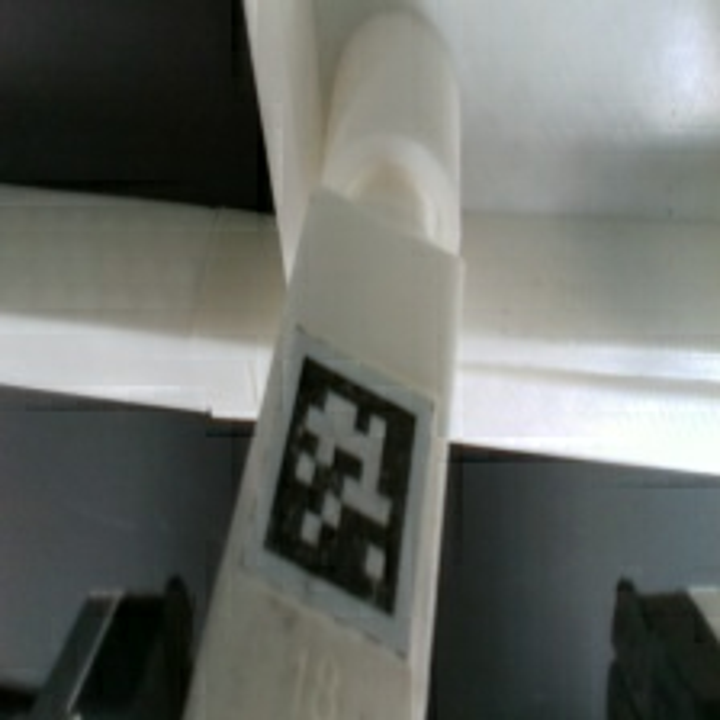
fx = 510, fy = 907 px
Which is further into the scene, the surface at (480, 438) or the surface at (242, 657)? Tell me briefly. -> The surface at (480, 438) is further.
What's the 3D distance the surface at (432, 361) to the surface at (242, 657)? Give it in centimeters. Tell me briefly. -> They're about 4 centimetres apart.
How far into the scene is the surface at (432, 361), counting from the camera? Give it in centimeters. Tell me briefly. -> 9 centimetres.
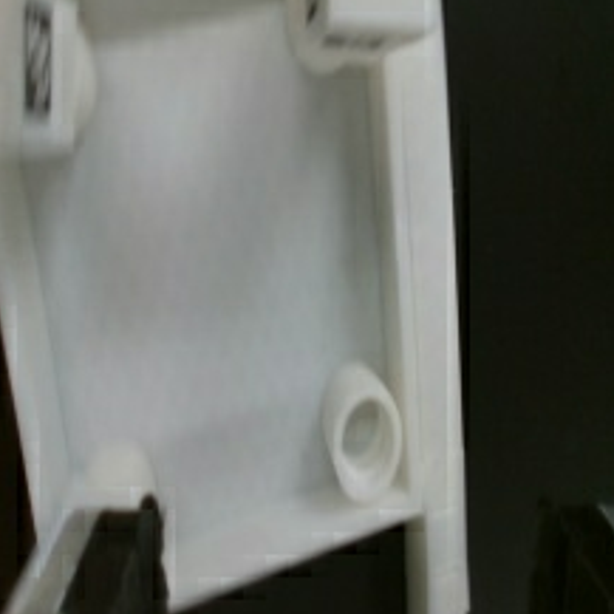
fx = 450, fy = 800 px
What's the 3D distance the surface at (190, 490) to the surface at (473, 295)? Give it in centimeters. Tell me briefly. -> They're about 16 centimetres apart.
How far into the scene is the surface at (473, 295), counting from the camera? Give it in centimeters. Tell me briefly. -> 24 centimetres.
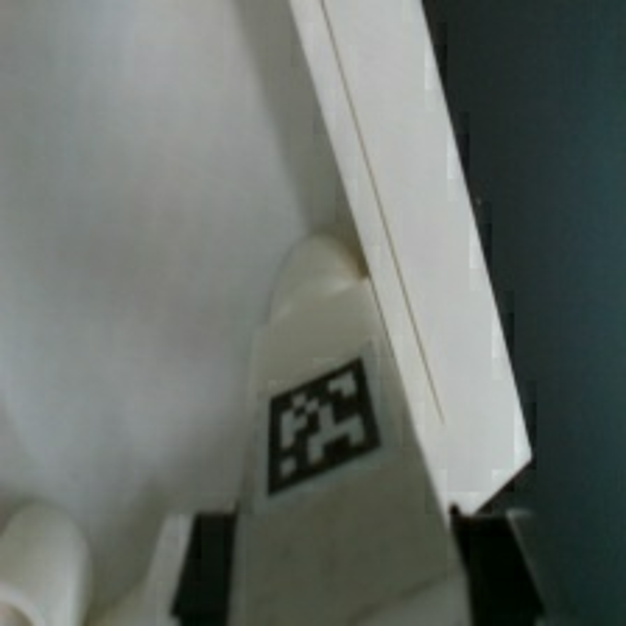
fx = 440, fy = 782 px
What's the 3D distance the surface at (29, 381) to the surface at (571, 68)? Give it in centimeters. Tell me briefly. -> They're about 19 centimetres apart.
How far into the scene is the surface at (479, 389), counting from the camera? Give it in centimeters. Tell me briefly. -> 13 centimetres.
